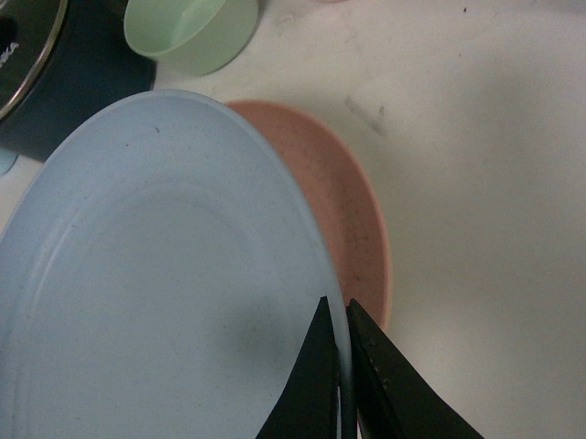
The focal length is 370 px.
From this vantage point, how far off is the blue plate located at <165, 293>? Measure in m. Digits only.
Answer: 0.140
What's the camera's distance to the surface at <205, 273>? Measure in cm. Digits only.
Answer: 13.2
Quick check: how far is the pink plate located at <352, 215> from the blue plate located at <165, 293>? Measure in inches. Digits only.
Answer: 4.3
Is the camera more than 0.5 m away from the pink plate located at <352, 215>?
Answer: No.
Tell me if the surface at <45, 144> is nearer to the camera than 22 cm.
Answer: No.
